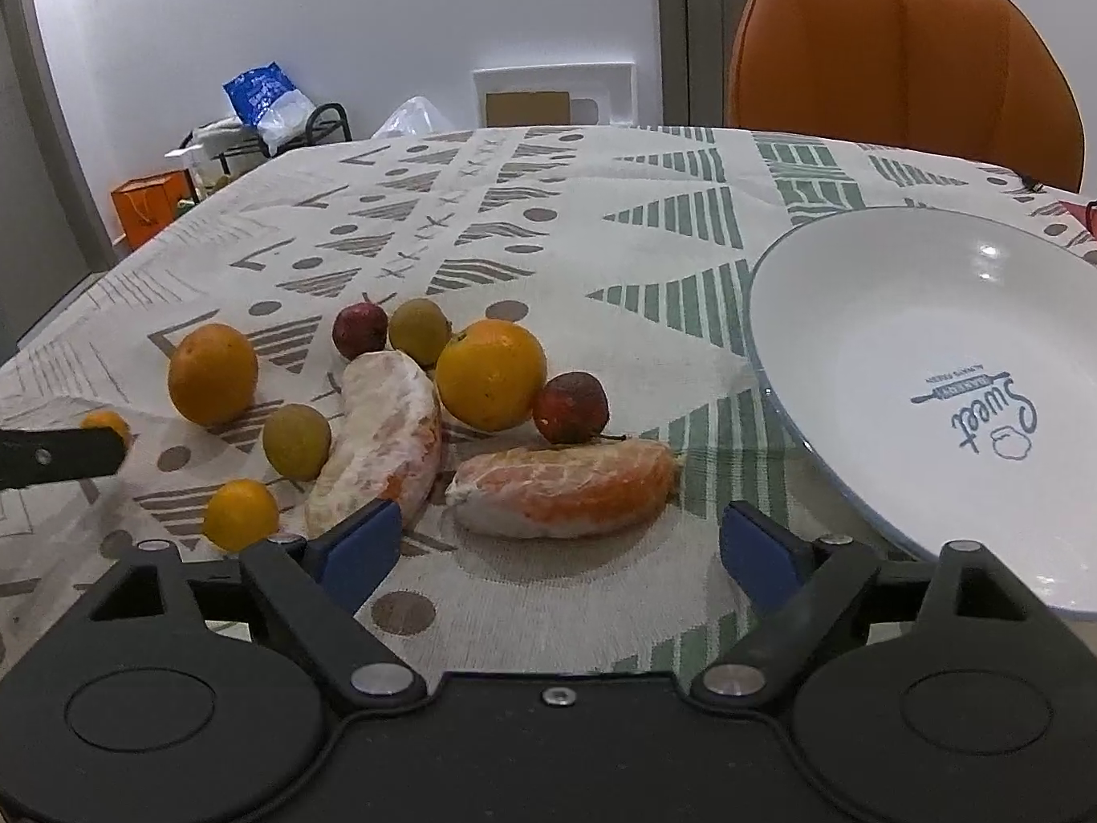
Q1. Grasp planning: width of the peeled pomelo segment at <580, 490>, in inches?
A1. 1.0 inches

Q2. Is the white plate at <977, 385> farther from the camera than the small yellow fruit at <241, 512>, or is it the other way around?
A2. the white plate

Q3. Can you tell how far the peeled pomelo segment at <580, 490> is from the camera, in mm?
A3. 163 millimetres

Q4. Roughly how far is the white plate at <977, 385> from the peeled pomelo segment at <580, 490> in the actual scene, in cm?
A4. 16.4 centimetres

